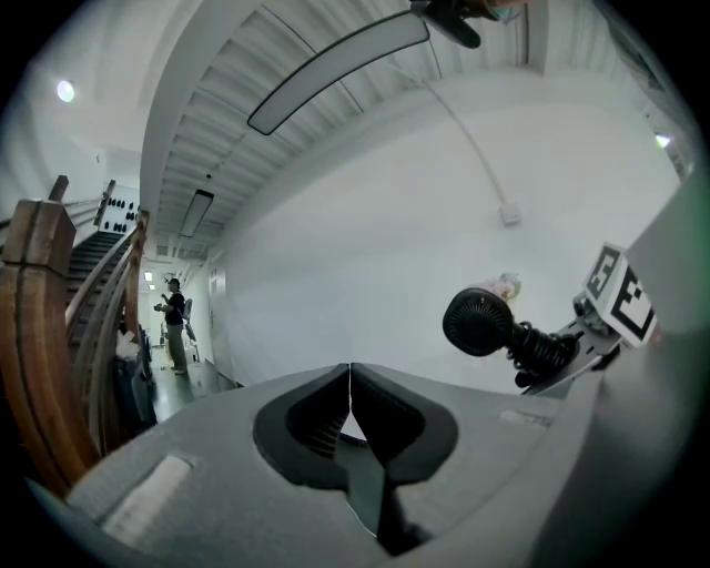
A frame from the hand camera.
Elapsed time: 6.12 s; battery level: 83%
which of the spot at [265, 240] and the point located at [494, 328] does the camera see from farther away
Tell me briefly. The spot at [265, 240] is further away.
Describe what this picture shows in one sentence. A fisheye view over a gripper with black jaws shows a white-walled room with a wooden-railed staircase and a standing person on the left, and a round black device beside black-and-white markers on the right.
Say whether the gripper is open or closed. Closed
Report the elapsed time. 6.12 s
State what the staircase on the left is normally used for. It is used for walking between floors.
